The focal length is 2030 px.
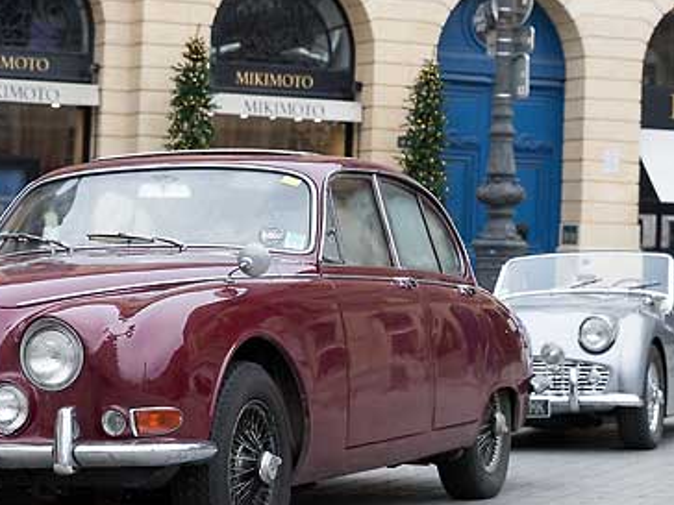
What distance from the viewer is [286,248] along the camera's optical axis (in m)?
9.33

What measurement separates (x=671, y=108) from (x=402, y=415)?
27.8 m

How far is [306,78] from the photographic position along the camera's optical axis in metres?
33.6

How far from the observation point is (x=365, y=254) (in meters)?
9.91

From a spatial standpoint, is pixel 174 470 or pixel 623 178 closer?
pixel 174 470

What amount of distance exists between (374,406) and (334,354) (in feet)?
1.68

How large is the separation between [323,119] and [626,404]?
19617 mm

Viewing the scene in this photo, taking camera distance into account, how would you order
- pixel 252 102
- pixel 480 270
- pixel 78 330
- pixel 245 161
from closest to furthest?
pixel 78 330, pixel 245 161, pixel 480 270, pixel 252 102

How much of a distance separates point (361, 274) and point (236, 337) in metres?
1.52

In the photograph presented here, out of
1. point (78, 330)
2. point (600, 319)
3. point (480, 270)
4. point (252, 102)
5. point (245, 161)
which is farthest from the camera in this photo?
point (252, 102)

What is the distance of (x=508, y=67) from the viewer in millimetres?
20369

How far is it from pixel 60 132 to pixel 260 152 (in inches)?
918

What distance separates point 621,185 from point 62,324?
28229 mm

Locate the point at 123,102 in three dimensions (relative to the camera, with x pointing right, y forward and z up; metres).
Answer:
(-3.41, 32.36, 2.39)

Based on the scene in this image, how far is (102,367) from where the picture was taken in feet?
25.8

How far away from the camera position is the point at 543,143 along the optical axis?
1405 inches

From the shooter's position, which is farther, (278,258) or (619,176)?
(619,176)

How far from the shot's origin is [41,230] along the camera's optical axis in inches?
382

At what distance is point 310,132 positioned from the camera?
34.3 meters

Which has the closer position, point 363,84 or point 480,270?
point 480,270

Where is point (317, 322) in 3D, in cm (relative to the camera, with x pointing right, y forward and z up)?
(-9, 896, -31)

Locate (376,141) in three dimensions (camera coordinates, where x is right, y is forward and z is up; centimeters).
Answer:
(66, 3357, 184)

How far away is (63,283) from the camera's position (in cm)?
826
